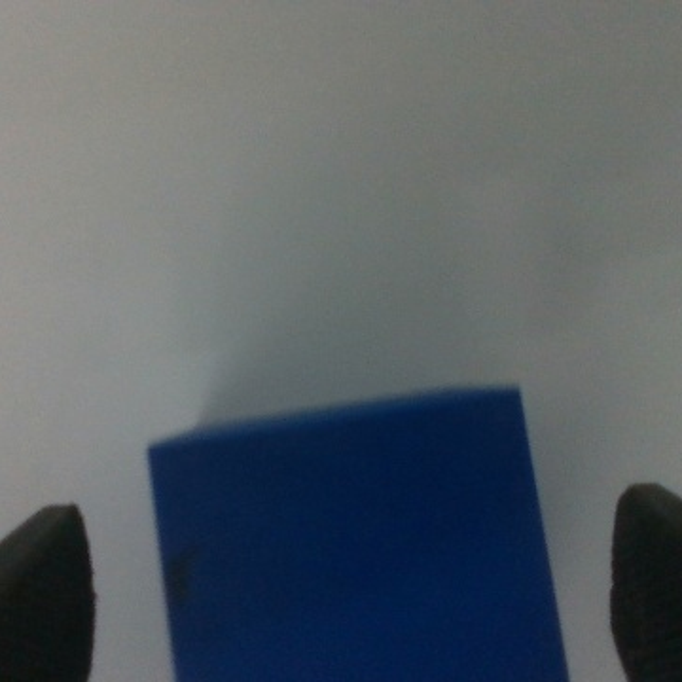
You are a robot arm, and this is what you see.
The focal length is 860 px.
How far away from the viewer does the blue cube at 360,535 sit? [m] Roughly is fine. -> 0.12
